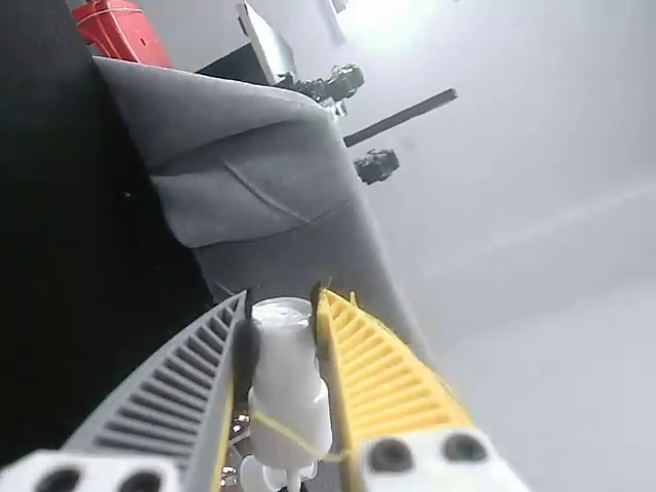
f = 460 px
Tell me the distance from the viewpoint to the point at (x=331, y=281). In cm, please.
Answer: roughly 47.7 centimetres
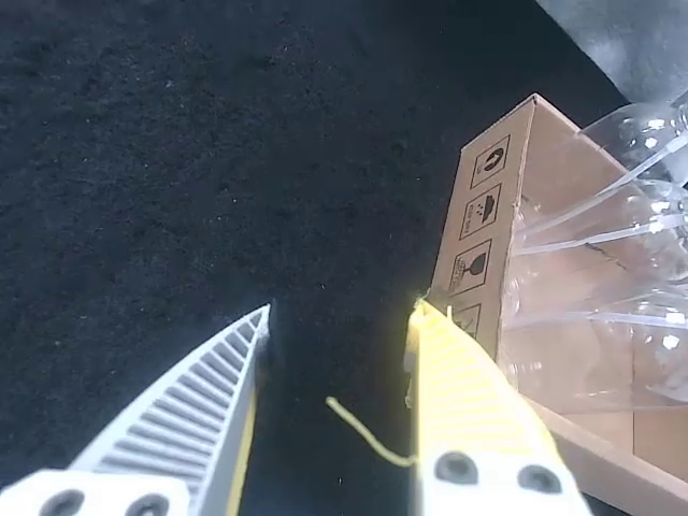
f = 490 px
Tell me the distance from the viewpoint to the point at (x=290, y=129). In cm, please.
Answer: roughly 22.2 centimetres
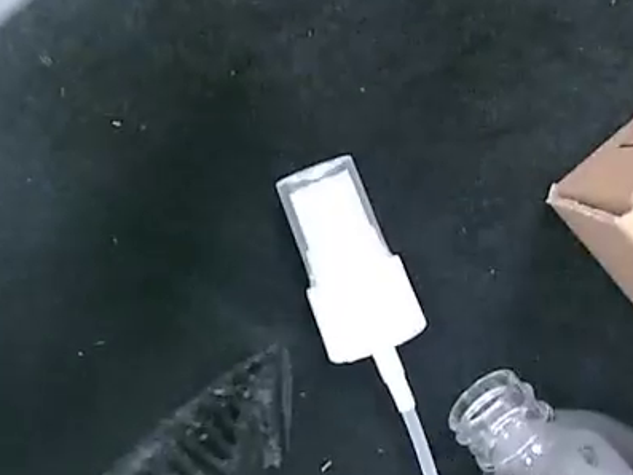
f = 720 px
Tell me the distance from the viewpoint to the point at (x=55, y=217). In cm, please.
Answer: roughly 17.2 centimetres
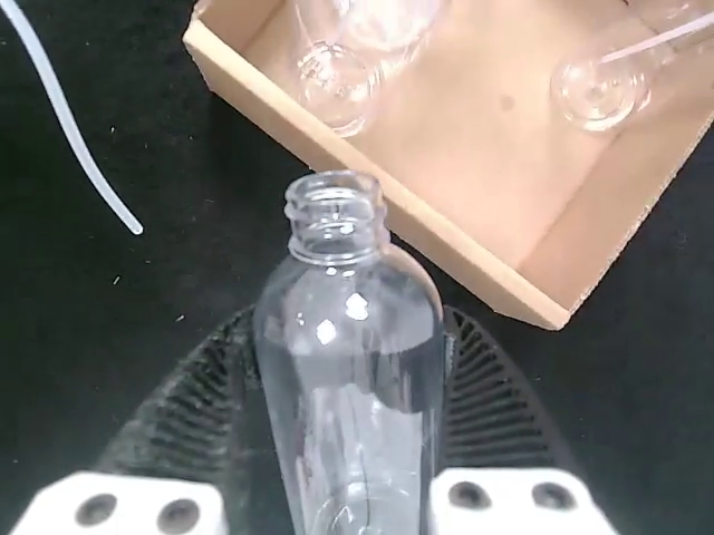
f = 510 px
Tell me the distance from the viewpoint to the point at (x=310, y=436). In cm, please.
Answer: roughly 11.8 centimetres
